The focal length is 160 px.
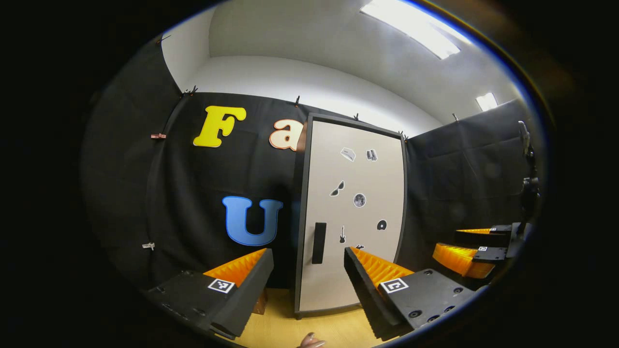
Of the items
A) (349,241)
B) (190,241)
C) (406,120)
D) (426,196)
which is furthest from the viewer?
(406,120)

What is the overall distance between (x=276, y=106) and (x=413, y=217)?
142.9 centimetres

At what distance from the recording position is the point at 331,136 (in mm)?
475

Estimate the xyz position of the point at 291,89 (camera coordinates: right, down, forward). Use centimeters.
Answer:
(-15.4, -91.4, 119.3)

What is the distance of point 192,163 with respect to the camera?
2.163 ft

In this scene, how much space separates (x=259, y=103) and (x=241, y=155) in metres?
0.438

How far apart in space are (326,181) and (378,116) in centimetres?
151.8

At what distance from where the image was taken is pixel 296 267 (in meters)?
0.389

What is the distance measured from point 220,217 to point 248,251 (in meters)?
0.260

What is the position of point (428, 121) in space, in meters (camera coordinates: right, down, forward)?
(2.176, -1.146, 1.989)

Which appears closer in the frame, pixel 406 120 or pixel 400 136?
pixel 400 136

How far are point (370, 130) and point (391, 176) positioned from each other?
205 mm

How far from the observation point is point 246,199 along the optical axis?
76.5cm

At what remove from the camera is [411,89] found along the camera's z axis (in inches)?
64.41

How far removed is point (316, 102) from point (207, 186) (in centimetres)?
110.2

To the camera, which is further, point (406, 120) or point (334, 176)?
point (406, 120)

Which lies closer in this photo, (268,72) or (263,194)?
(263,194)

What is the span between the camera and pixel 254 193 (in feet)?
2.576

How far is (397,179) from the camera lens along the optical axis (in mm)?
497

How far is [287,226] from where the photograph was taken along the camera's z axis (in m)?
0.812

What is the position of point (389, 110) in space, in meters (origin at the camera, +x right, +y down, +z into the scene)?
(1.036, -0.968, 1.619)

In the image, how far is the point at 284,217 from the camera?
0.816 m

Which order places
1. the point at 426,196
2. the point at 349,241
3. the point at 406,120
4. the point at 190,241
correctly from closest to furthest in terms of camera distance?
the point at 349,241, the point at 190,241, the point at 426,196, the point at 406,120
